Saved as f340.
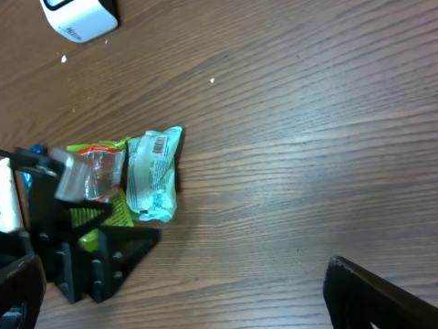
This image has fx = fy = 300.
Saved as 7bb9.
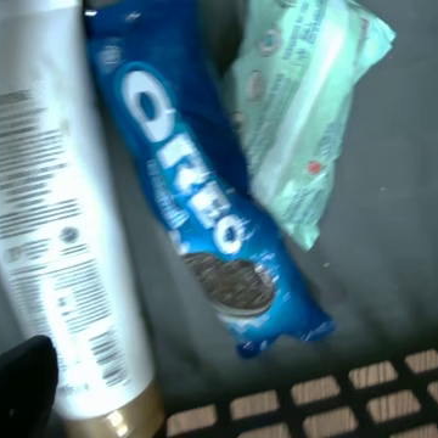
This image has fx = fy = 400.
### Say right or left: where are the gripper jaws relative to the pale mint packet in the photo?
Left

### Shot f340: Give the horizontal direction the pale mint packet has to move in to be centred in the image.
Right

